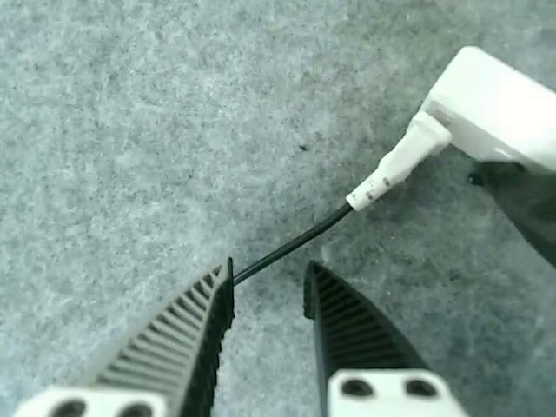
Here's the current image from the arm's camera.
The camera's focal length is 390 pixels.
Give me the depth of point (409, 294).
about 5.7 inches
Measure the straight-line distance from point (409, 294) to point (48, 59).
about 7.0 inches
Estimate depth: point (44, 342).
about 6.2 inches
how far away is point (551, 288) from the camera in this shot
about 5.5 inches
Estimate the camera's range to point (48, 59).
about 6.6 inches
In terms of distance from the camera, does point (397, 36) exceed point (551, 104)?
yes
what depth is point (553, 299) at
about 5.5 inches
